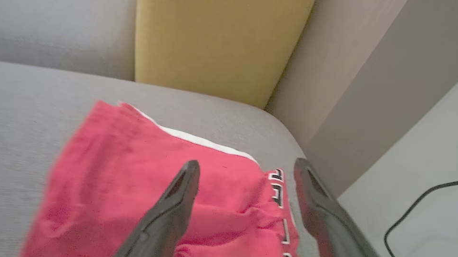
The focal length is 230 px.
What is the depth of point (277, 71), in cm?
51.3
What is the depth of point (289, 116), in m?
0.518
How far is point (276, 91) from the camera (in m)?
0.560
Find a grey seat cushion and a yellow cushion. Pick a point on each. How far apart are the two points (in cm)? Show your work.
Grey seat cushion: at (15, 108), depth: about 24.9 cm
Yellow cushion: at (224, 6), depth: about 38.7 cm
Offset in the image plane: about 29.2 cm
Depth offset = 38.7 - 24.9 = 13.8 cm
Total distance = sqrt(offset in the image plane^2 + depth offset^2) = sqrt(29.2^2 + 13.8^2) = 32.3 cm
